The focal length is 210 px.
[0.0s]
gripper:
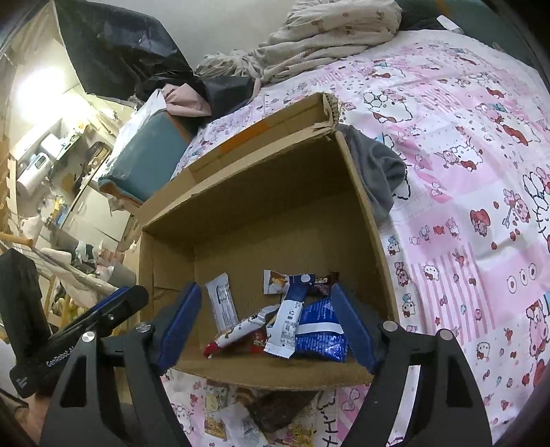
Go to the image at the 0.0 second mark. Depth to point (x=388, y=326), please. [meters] About 0.070 meters.
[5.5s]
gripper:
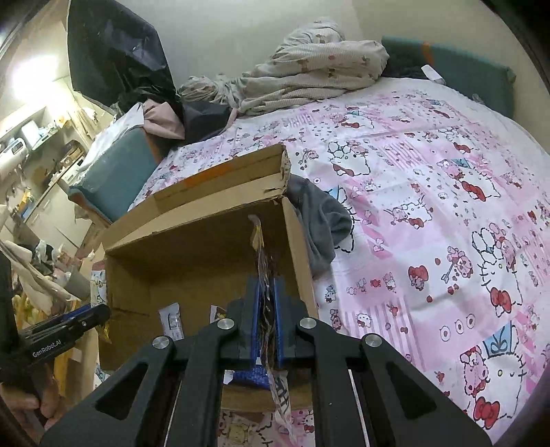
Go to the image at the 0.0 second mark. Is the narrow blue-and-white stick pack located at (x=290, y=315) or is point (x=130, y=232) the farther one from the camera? Point (x=130, y=232).
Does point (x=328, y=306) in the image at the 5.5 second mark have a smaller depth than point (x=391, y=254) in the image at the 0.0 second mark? No.
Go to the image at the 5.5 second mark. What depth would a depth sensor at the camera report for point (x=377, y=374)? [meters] About 0.048 meters.
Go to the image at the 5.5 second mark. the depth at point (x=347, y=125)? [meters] About 0.491 meters.
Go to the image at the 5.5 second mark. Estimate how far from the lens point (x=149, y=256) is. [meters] About 0.271 meters.
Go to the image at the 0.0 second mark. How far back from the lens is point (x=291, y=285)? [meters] About 0.207 meters.
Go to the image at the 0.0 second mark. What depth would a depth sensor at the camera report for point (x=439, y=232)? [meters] About 0.178 meters.
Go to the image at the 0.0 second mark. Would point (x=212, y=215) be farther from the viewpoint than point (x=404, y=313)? Yes.
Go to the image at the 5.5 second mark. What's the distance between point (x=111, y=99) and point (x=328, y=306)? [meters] About 1.462 meters.
